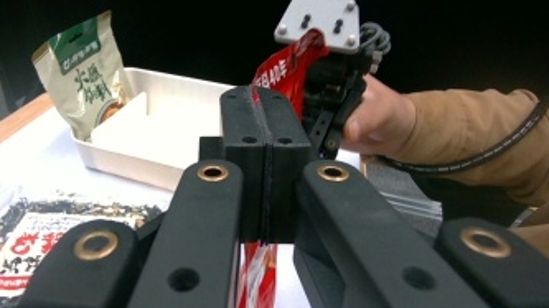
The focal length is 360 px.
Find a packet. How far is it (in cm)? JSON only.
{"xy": [78, 61], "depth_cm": 43.9}
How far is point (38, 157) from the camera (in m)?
0.495
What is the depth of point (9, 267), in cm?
32.9
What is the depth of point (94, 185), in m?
0.452
